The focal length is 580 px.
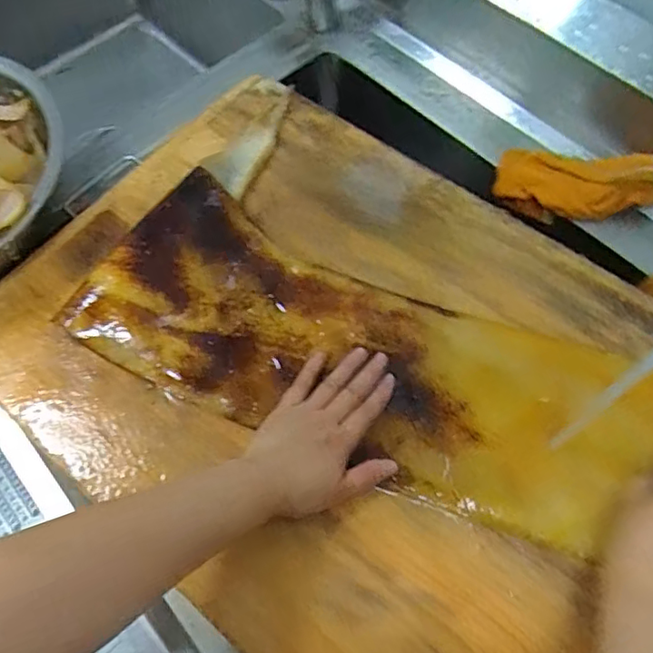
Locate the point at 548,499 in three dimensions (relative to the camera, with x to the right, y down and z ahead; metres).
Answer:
(0.170, 0.132, 0.441)

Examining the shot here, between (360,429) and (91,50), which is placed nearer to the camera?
(360,429)

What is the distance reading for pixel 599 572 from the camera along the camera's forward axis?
0.403 meters

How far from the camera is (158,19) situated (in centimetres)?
123.3

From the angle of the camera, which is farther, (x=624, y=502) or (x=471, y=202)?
(x=471, y=202)

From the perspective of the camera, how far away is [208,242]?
54.0 centimetres

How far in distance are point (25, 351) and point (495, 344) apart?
0.434 m

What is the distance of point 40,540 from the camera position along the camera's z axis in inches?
12.20

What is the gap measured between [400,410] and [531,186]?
286 mm

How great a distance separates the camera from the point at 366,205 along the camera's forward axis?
59.4cm

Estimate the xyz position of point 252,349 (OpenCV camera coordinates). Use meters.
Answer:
(-0.066, 0.021, 0.519)

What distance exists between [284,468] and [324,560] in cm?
8.0

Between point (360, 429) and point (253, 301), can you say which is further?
point (253, 301)

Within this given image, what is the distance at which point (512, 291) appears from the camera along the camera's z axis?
20.91 inches

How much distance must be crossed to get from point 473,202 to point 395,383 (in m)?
0.213

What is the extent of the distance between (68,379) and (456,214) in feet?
1.319

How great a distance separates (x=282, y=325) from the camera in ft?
1.728

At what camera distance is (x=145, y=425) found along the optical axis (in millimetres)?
499

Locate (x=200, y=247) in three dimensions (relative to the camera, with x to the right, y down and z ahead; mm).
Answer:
(-118, -74, 537)

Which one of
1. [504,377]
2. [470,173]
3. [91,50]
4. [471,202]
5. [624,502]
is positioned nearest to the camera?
[624,502]

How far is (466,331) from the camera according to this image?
51.4 centimetres

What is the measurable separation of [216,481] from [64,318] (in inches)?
8.76

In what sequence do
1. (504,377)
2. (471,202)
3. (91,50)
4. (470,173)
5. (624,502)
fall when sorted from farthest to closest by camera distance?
1. (91,50)
2. (470,173)
3. (471,202)
4. (504,377)
5. (624,502)
